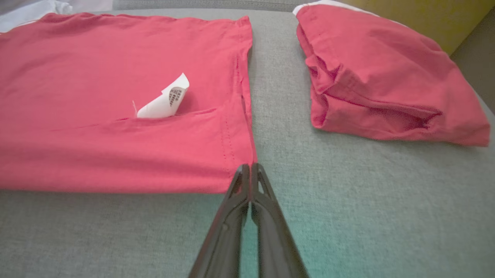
> Please, the length of the white label, in centimetres? Just the number.
4.0
> Let me know the depth of the folded red garment. (Unit: centimetres) Just the number.
14.9
> How far does the white label lie from the point of view of this shot, in centimetres? Just the number.
14.5
